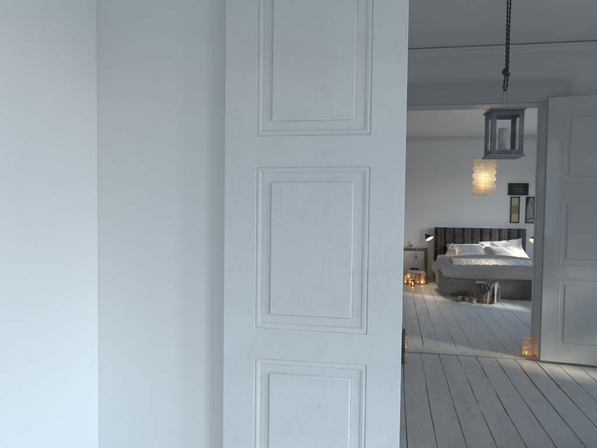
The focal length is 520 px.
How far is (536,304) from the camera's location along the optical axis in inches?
189

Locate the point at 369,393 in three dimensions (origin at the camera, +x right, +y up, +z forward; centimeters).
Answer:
(26, -58, 188)

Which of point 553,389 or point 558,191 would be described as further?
point 558,191

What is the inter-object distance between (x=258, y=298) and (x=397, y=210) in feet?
2.00

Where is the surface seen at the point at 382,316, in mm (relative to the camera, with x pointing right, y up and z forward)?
(303, -298, 1859)

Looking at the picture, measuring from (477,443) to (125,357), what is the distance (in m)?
2.06

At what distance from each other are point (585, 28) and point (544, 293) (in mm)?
2224

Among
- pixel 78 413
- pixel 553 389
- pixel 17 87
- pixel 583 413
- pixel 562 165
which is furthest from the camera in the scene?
pixel 562 165

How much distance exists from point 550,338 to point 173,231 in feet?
12.6

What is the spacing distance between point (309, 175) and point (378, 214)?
0.94ft

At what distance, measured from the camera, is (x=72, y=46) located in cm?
194

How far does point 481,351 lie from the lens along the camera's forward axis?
16.2 ft

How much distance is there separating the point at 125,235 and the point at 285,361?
0.83 m

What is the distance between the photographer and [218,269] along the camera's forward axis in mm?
2043

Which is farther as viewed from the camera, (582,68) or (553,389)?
(582,68)

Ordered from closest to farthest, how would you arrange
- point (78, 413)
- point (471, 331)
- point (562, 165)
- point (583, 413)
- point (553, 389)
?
point (78, 413)
point (583, 413)
point (553, 389)
point (562, 165)
point (471, 331)

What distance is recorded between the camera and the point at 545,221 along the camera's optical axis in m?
4.57

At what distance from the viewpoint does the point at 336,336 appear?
1894mm

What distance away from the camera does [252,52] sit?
75.1 inches

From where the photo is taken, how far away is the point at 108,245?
2129 millimetres

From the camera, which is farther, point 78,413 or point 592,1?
point 592,1

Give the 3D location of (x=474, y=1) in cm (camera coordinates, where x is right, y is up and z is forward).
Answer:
(124, 163, 363)

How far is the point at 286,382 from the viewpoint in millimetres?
1935
